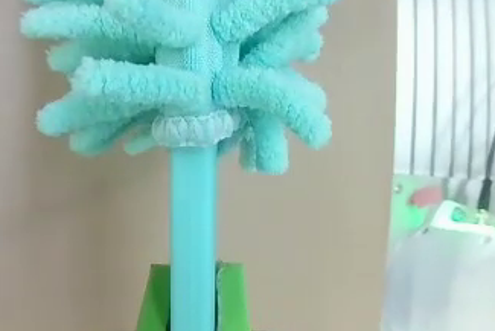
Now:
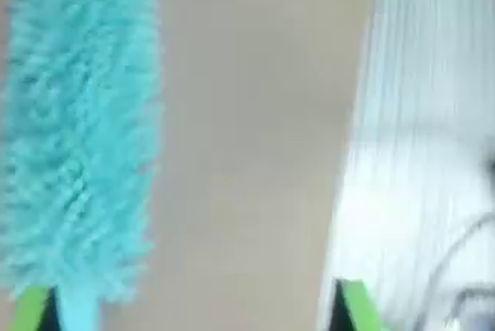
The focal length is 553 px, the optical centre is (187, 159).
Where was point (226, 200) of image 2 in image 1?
hidden
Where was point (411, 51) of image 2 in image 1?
out of view
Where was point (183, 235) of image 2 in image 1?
hidden
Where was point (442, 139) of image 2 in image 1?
out of view
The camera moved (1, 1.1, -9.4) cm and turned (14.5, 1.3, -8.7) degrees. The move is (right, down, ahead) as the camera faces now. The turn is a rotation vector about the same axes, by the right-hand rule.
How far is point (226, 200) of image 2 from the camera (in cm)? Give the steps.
In image 1: hidden, so can't triangulate
Estimated depth ≈ 43.9 cm
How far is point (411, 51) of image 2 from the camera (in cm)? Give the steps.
In image 1: out of view, so can't triangulate
Estimated depth ≈ 73.4 cm
